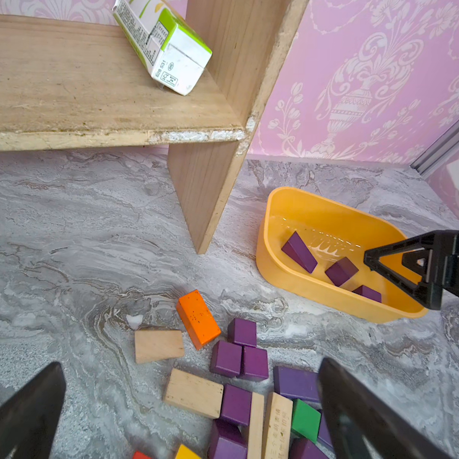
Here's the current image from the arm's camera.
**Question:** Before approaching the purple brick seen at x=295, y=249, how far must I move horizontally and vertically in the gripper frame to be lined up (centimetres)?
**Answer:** Move 17.0 centimetres right and 13.6 centimetres down.

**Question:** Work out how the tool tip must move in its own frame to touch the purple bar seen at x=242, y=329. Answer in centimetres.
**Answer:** It's 6.3 centimetres right, 16.7 centimetres down and 17.2 centimetres forward.

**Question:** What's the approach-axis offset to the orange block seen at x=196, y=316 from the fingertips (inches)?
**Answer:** About 7.0 inches.

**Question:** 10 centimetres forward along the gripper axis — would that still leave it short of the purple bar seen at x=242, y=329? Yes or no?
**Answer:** Yes.

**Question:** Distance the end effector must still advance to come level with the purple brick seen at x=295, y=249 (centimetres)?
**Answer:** 29.8 centimetres from the fingertips.

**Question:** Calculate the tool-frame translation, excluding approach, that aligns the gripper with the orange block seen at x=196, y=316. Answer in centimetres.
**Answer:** Move 0.5 centimetres right and 15.2 centimetres down.

